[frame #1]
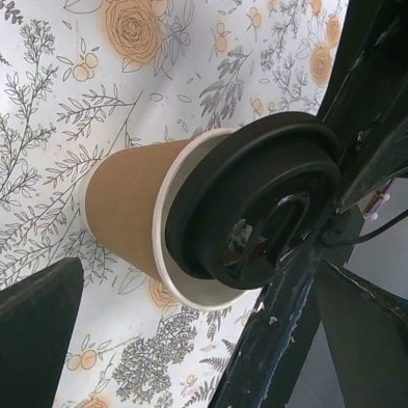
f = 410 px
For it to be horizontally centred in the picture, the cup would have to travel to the right.
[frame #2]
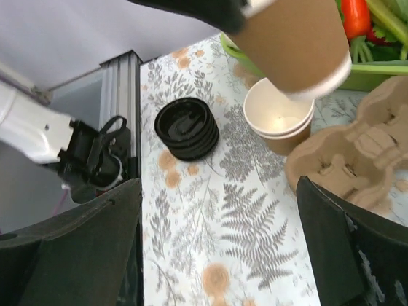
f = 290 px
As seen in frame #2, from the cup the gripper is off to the left.
